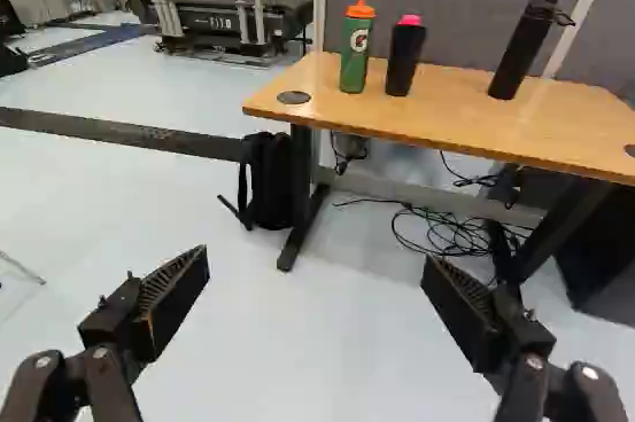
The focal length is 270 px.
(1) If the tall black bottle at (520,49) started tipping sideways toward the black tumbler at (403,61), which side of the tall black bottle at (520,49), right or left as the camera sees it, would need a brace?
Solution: Left
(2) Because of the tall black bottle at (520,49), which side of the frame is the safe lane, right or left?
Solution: Left
